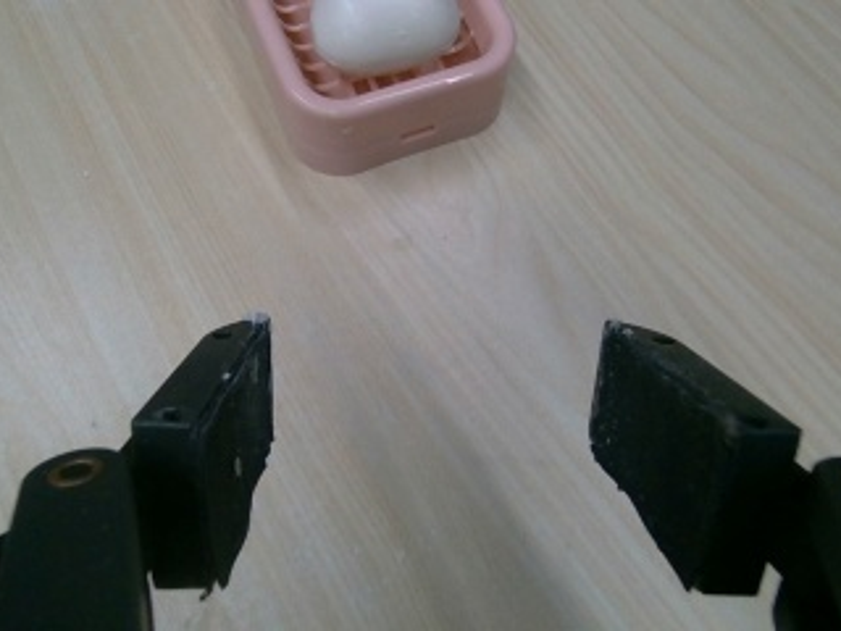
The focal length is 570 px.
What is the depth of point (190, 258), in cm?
20.5
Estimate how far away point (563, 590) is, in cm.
17.4
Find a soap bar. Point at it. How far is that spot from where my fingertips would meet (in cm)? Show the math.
Where the fingertips would meet: pixel (422, 348), depth ≈ 11.2 cm
Soap bar: pixel (377, 35), depth ≈ 18.4 cm
Forward = object depth - fingertip depth = 18.4 - 11.2 = 7.2 cm
Right of the fingertips ≈ -0.9 cm
Down from the fingertips ≈ -9.7 cm
Straight-line distance = √(forward² + right² + down²) = √(7.2² + (-0.9)² + (-9.7)²) = 12.1 cm
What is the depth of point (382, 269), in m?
0.205
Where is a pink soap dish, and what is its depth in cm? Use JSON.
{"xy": [361, 122], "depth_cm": 19.2}
